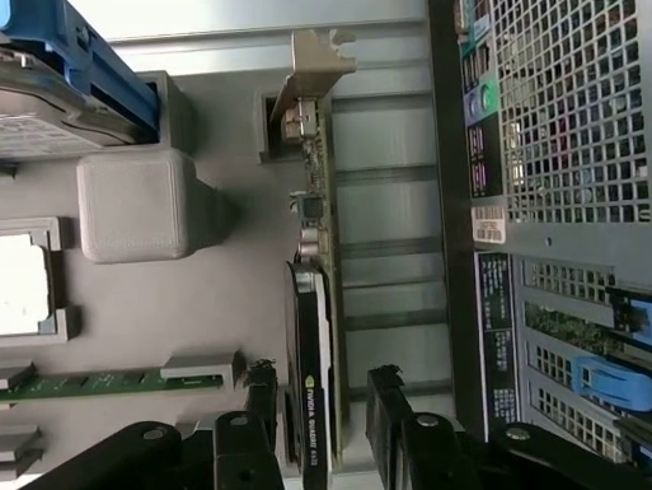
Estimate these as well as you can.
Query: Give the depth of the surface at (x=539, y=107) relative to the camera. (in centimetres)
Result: 18.9
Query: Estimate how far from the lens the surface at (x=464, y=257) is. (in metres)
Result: 0.264
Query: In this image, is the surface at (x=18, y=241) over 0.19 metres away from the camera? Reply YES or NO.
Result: YES
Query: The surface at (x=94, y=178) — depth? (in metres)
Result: 0.123
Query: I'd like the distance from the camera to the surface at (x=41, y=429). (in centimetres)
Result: 26.1
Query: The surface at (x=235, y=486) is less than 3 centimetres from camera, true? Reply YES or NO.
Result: NO
